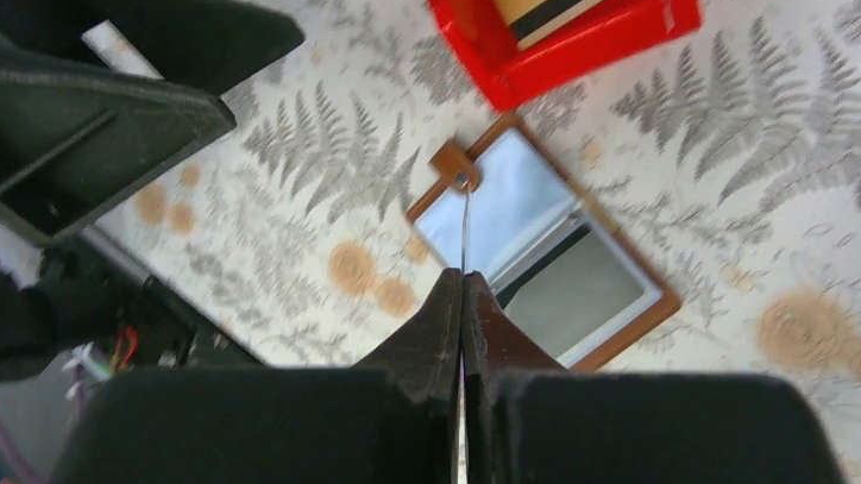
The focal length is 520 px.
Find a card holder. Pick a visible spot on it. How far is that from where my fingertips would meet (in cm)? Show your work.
Where the fingertips would meet: at (463, 279), depth: about 14.9 cm
Card holder: at (582, 293), depth: about 31.0 cm
Ahead = object depth - fingertip depth = 31.0 - 14.9 = 16.1 cm
Right of the fingertips: about 7.1 cm
Down from the fingertips: about 2.8 cm
Total distance = sqrt(ahead^2 + right^2 + down^2) = sqrt(16.1^2 + 7.1^2 + 2.8^2) = 17.8 cm
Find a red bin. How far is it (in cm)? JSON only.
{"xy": [648, 13], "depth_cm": 25.7}
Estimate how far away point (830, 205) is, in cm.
27.1
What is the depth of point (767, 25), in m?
0.274
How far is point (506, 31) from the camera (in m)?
0.318
